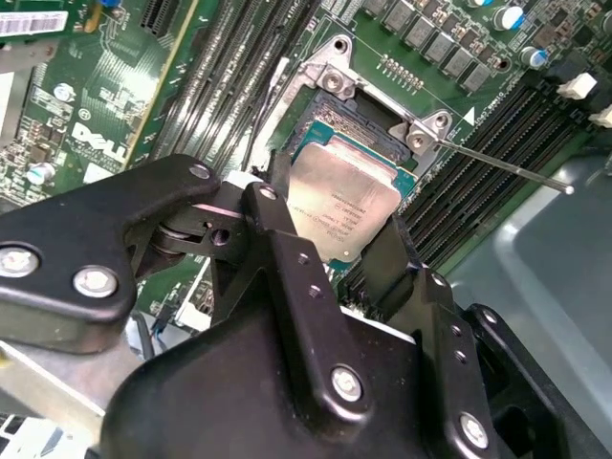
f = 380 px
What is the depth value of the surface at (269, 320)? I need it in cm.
7.4 centimetres
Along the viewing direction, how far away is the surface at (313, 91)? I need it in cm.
16.5 centimetres
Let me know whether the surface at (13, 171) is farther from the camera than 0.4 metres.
no
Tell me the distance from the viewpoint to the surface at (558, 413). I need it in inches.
3.4 inches
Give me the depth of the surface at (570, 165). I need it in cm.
17.9 centimetres
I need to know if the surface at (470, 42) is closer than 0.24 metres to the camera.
yes
